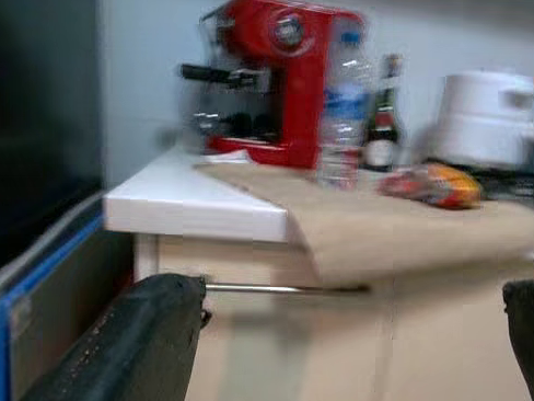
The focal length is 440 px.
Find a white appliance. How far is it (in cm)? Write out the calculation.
Location: (492, 114)
Endpoints: (471, 165), (494, 71)
Span in the image = sqrt((494 - 471)**2 + (165 - 71)**2) = 97 px
True span ~ 18.3 cm
Depth = focal length * true span / span in the image = 440 * 18.3 / 97 = 83.0 cm
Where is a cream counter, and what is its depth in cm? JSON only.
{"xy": [245, 214], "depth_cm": 49.6}
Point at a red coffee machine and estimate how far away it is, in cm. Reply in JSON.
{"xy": [283, 76], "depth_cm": 80.6}
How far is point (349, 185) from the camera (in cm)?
68.3
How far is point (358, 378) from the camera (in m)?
0.60
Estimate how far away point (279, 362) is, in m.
0.57
